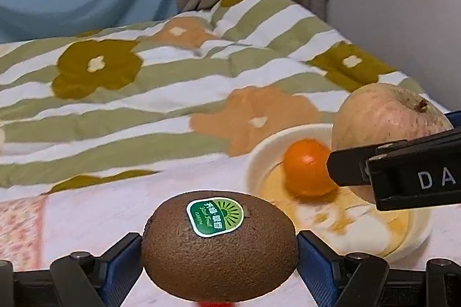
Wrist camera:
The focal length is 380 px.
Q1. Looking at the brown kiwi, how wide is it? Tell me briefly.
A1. Approximately 5.7 centimetres.

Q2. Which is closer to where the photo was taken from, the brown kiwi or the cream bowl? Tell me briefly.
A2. The brown kiwi is nearer the lens.

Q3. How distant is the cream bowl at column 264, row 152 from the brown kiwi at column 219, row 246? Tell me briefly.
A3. roughly 28.5 centimetres

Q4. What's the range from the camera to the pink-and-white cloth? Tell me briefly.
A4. It's about 38.6 centimetres away.

